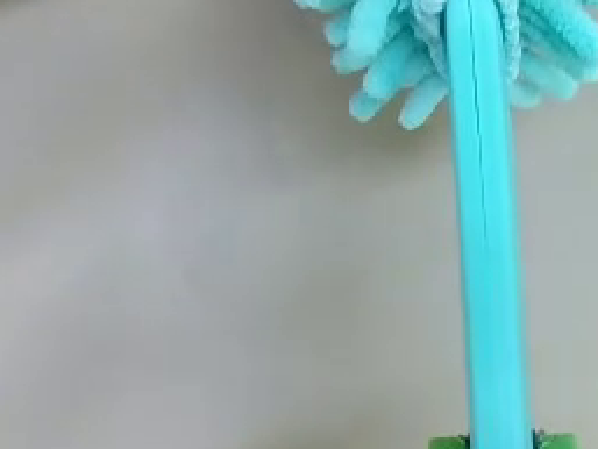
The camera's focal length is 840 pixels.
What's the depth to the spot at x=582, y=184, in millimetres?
around 285 millimetres
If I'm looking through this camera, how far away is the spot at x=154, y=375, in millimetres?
around 270 millimetres
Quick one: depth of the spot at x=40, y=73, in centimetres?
around 27.9 centimetres
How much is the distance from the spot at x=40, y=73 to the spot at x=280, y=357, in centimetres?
around 12.5 centimetres
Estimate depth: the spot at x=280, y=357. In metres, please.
around 0.273 metres
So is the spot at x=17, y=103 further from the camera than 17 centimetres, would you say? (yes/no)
yes
